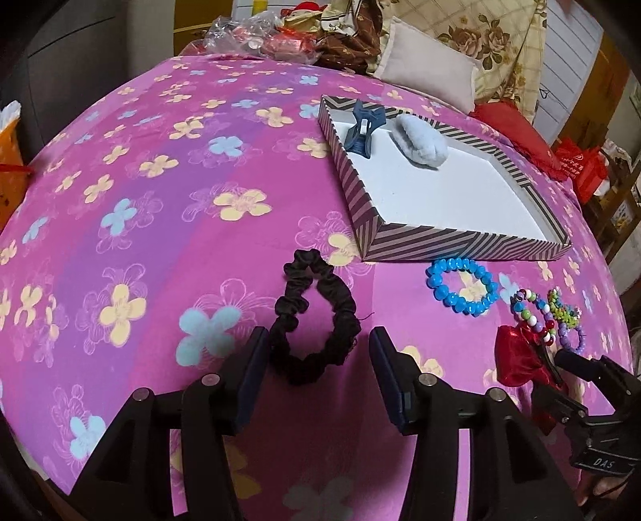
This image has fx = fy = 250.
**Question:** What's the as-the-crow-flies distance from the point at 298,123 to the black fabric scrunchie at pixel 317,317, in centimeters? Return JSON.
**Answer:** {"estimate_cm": 23.9}

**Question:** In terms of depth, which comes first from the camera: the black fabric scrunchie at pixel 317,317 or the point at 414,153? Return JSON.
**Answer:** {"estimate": "black fabric scrunchie at pixel 317,317"}

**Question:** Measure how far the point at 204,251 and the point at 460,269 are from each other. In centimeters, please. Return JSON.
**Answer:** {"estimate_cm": 19.3}

